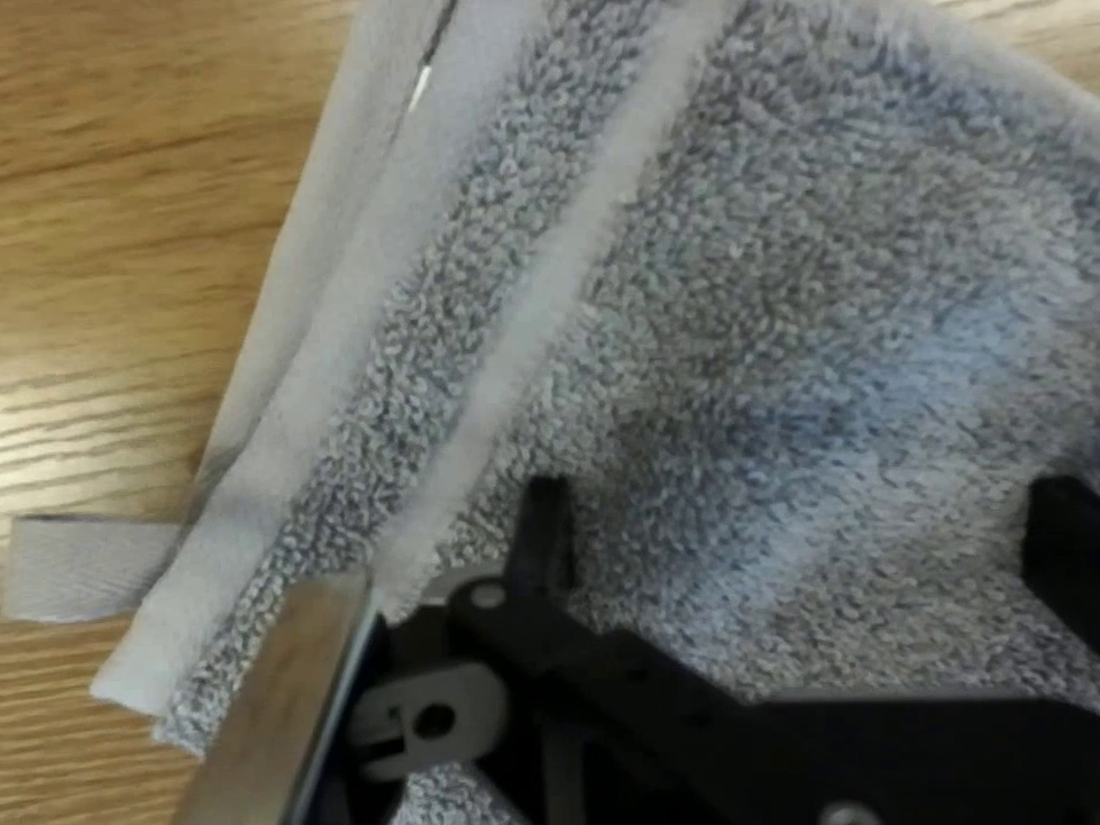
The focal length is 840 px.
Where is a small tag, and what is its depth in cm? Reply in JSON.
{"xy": [93, 566], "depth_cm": 17.1}
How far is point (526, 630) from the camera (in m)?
0.108
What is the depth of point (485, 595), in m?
0.115
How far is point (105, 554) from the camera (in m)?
0.170
